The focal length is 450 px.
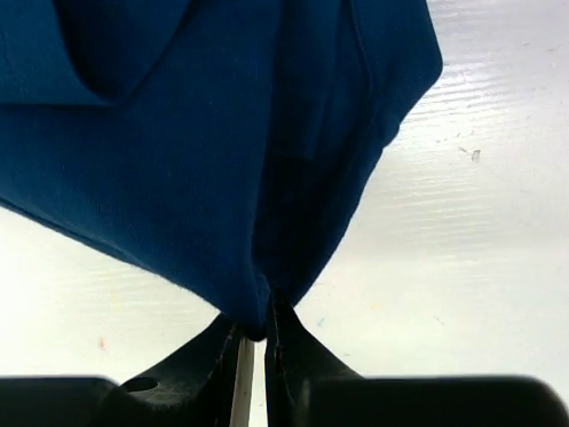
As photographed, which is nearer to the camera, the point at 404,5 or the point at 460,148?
the point at 404,5

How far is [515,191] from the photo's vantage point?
0.702 feet

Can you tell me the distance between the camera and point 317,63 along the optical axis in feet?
0.537

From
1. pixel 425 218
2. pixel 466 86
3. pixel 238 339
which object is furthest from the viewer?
pixel 425 218

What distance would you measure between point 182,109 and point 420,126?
103mm

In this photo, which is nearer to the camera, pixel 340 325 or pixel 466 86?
pixel 466 86

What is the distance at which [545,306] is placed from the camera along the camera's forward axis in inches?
9.87

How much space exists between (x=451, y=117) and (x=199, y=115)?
4.26 inches

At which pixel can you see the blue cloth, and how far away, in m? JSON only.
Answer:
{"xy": [195, 134], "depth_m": 0.155}

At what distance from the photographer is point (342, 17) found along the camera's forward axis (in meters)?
0.162

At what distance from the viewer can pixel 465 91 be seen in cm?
19.0

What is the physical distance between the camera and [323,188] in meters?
0.179

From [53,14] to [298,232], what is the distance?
110 mm

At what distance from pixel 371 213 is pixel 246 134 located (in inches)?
3.47

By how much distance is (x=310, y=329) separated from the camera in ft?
0.347

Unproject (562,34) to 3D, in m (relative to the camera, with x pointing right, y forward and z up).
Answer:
(0.107, 0.178, 0.068)

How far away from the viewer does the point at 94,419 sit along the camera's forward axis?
0.040m

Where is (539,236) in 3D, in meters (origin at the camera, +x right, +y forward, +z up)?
(0.128, 0.227, -0.012)
